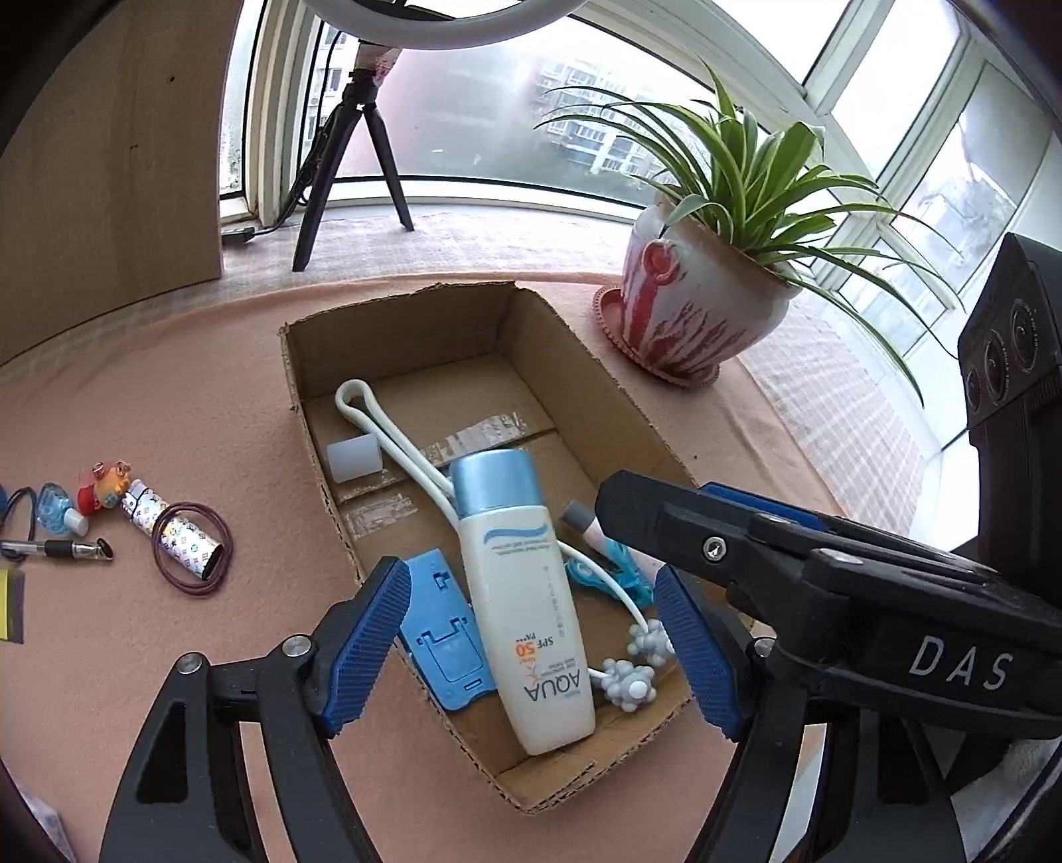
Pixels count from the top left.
Prompt: From the camera's viewpoint, does the potted plant at (696,311) sit closer or farther than the white AQUA sunscreen bottle at (524,597)? Format: JSON
Response: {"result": "farther"}

Prompt: Does the white AQUA sunscreen bottle at (524,597) stay within the width that fits between gripper fingers opened to 0.02 m? Format: JSON
Response: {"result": false}

Prompt: Relative position in the image: is the tripod at (331,158) right or left of the teal clip at (633,577)? Format: JSON
Response: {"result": "left"}

Prompt: right or left: where does the blue phone stand at (445,637) have to go to get to the potted plant at (696,311)? Format: JSON
Response: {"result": "right"}

